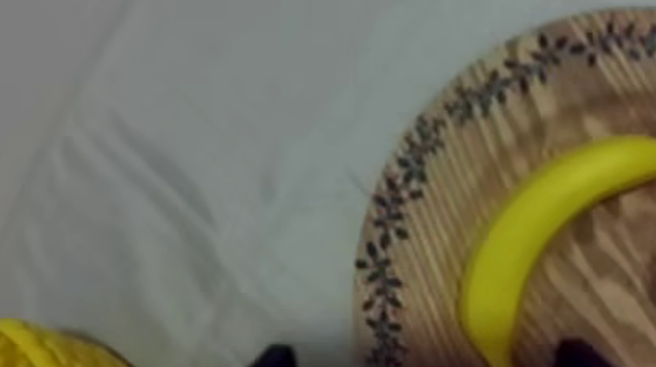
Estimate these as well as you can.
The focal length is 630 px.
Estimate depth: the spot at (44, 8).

0.408 m

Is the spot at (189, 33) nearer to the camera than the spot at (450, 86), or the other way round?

the spot at (450, 86)

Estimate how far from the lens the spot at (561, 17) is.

0.363 m

